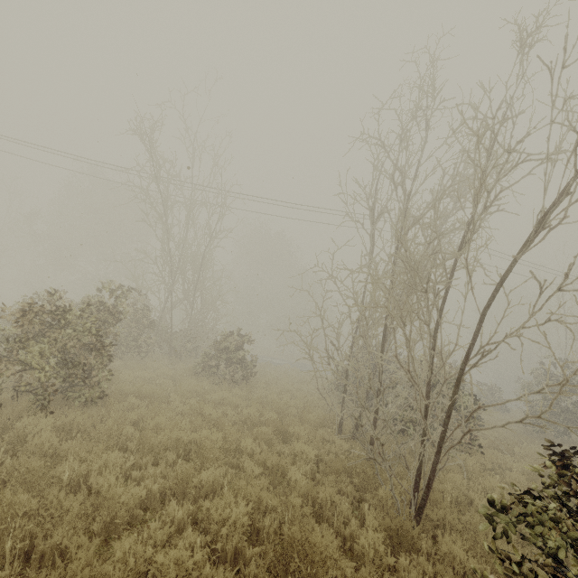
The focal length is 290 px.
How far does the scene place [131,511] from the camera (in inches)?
167

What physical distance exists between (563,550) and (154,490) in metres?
5.32

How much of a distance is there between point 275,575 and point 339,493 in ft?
8.74

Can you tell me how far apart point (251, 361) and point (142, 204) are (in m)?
32.5

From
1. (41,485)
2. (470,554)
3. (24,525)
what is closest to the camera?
(24,525)

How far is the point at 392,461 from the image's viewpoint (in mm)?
6988

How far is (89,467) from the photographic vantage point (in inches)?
188

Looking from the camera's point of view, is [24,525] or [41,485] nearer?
[24,525]

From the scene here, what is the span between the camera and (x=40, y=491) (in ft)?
13.9

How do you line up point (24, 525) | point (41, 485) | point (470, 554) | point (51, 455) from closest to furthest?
point (24, 525) < point (41, 485) < point (470, 554) < point (51, 455)

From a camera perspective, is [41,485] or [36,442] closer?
[41,485]

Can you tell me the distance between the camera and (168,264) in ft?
57.2

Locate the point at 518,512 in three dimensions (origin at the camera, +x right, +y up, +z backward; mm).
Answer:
(2693, -2619, -3387)

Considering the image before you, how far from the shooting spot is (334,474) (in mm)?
6355

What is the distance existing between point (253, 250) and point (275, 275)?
20.3 feet

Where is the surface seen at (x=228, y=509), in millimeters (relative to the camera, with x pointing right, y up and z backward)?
(-846, -3110, -4070)

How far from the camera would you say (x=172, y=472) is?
5023 millimetres

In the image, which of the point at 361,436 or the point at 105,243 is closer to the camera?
the point at 361,436

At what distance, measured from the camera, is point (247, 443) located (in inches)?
261

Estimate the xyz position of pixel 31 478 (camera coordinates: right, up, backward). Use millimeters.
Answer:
(-3774, -2770, -4230)

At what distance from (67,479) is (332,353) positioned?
24.2 ft
